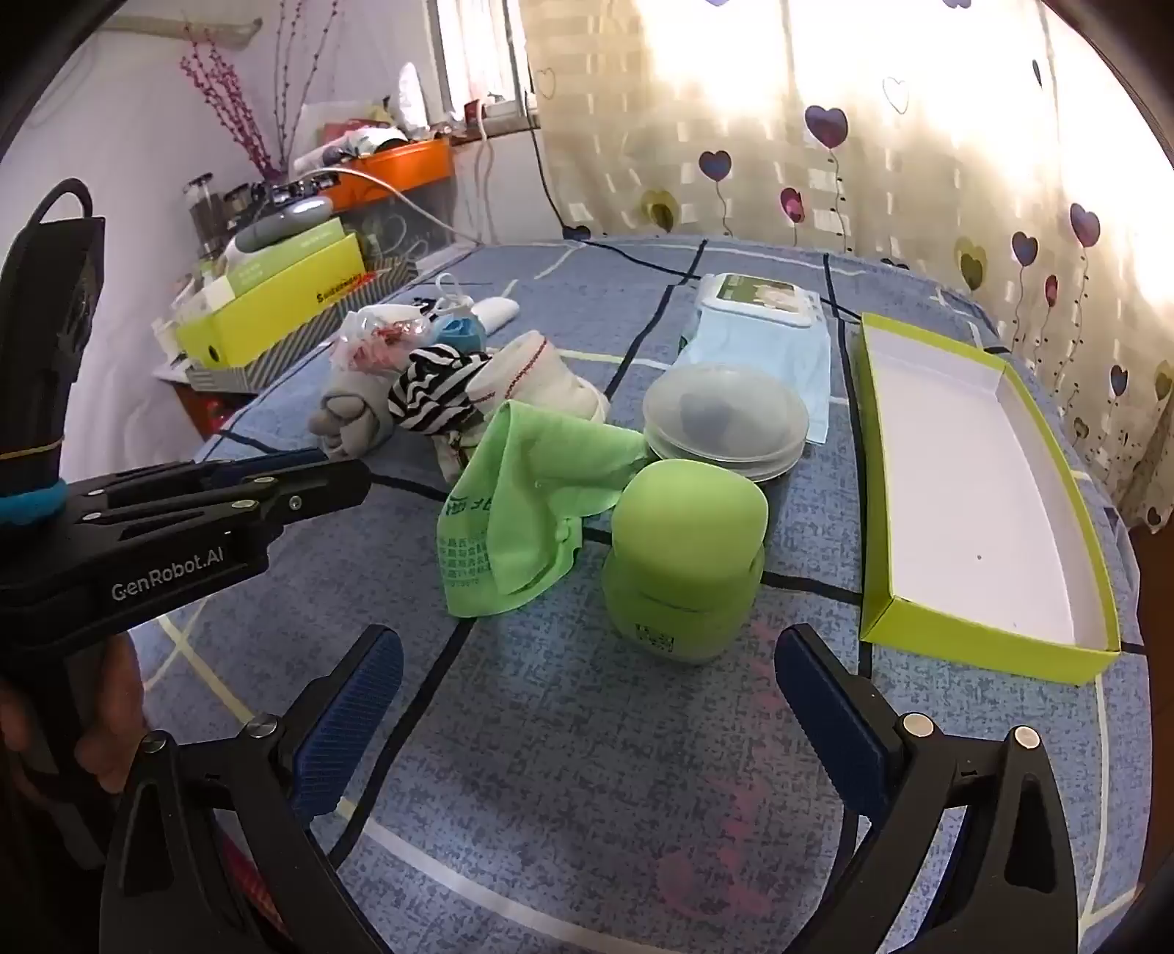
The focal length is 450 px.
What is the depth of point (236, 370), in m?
0.379
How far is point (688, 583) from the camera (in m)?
0.125
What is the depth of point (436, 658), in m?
0.170
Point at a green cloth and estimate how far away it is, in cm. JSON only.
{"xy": [540, 472], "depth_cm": 16.7}
